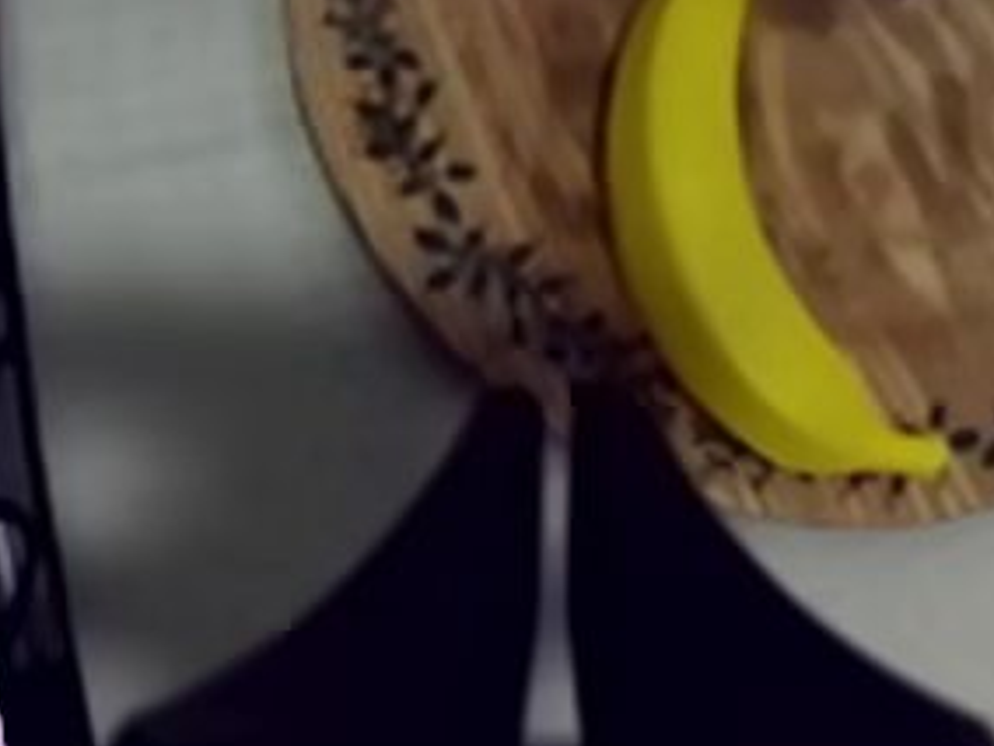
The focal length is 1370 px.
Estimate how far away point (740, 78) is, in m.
0.365
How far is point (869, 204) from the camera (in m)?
0.362
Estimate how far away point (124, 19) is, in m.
0.338
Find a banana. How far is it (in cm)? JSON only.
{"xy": [754, 358], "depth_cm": 30.4}
